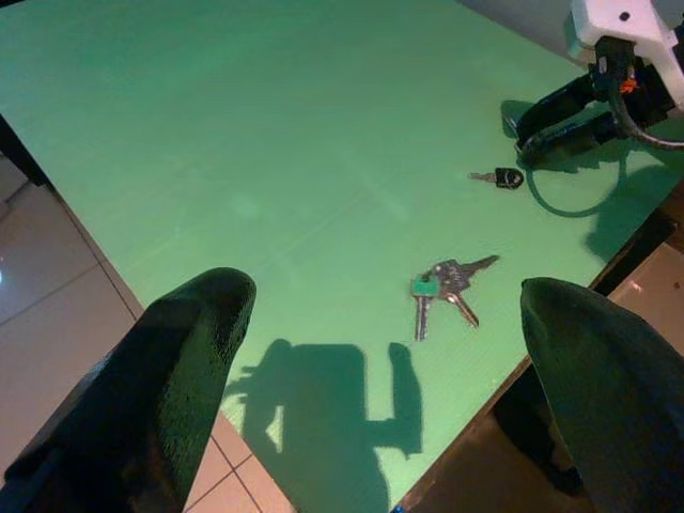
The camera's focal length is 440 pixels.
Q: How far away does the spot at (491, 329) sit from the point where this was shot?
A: 27.9 cm
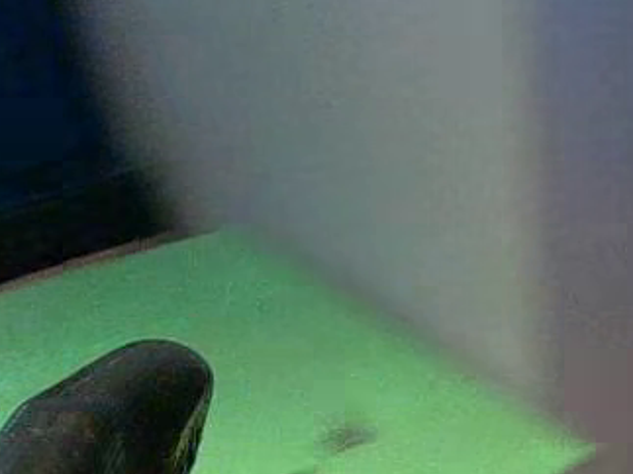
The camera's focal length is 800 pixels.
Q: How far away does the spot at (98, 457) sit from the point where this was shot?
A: 7.2 cm
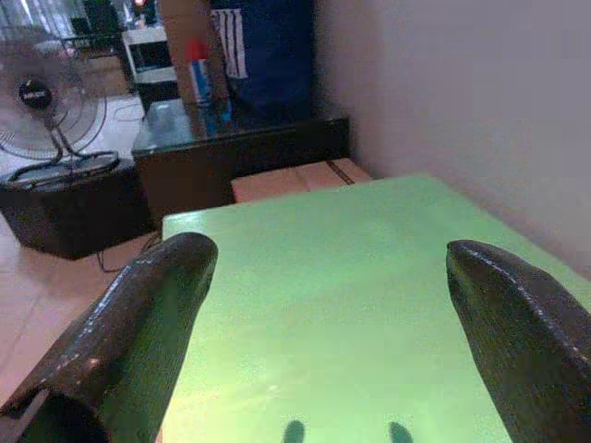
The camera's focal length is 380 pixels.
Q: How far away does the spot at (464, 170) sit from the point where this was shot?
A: 58.7 cm
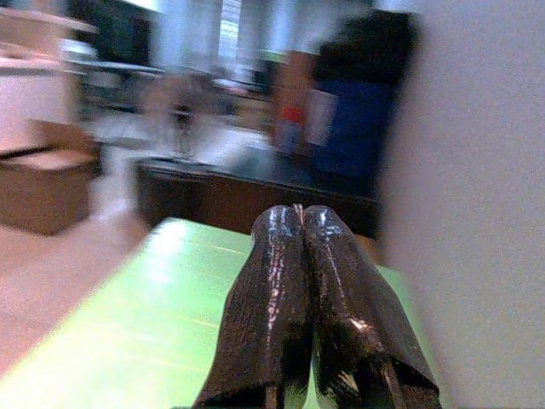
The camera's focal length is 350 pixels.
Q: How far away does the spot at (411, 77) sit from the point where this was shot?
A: 81.6 cm
